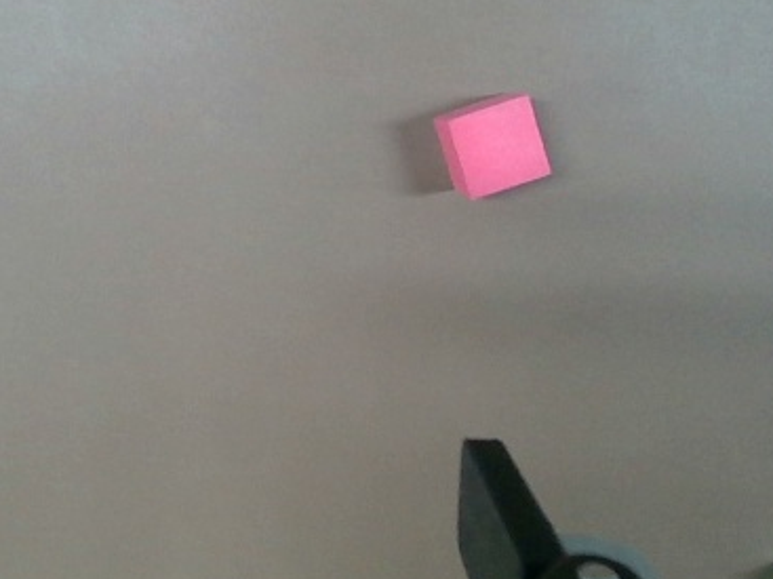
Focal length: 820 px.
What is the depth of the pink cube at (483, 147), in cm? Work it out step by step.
True size ~ 6.6 cm
Edges: (447, 159), (538, 131)
Size in the image = sqrt((538 - 447)**2 + (159 - 131)**2) = 95 px
Depth = focal length * true size / size in the image = 820 * 6.6 / 95 = 57.0 cm
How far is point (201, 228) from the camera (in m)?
0.646
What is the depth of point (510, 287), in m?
0.643
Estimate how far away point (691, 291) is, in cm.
63.8
